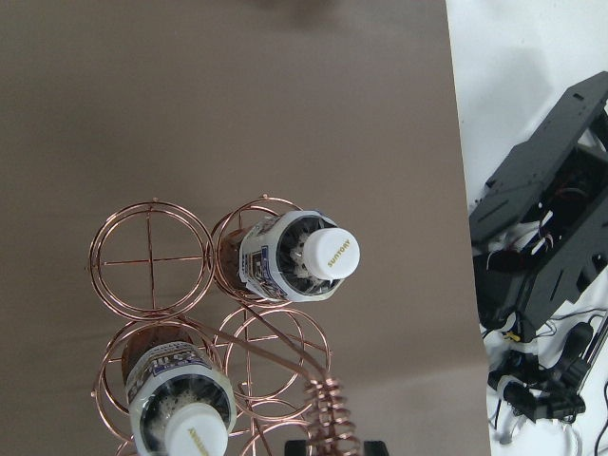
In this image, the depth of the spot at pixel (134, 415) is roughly 0.266 m.
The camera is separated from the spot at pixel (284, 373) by 0.512 m.
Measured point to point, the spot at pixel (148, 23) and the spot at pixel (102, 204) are 0.224 m apart.
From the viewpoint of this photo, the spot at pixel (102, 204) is 0.479 m away.
